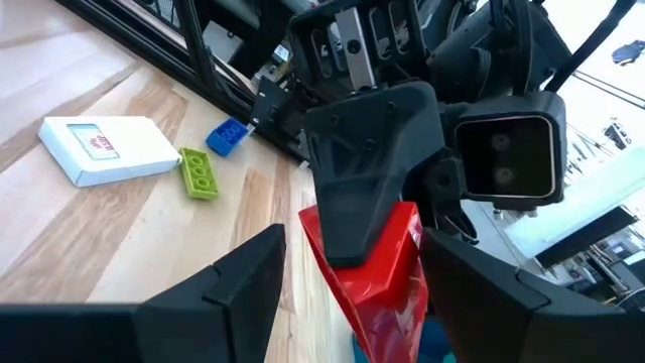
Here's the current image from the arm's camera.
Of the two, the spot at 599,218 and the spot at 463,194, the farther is the spot at 599,218.
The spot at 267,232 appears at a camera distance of 9.9 cm.
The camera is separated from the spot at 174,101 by 43.6 cm.
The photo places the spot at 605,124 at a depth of 367.0 cm.
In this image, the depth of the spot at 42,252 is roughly 21.5 cm.
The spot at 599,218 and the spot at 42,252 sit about 491.4 cm from each other.
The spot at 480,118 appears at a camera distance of 17.0 cm.
